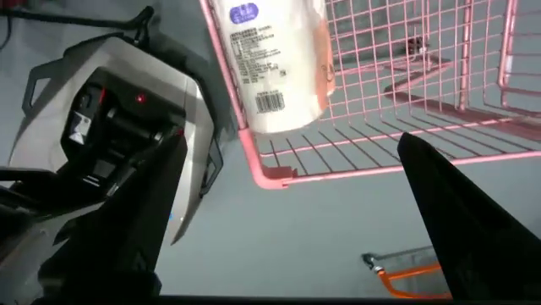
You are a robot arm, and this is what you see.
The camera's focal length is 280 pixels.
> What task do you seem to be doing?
Possibly putting a white package into a basket, or taking it out.
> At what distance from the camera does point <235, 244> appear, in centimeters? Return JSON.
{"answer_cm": 132.9}
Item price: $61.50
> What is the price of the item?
$61.50
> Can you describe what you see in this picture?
A white package with a barcode sits in a pink wire basket on a grey surface, with a grey and black device to the left, an orange-framed tool at the lower right, and two black gripper fingers in view.
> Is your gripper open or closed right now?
It's open.
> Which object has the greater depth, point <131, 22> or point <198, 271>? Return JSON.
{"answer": "point <198, 271>"}
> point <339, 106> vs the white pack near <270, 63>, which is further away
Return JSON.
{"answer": "point <339, 106>"}
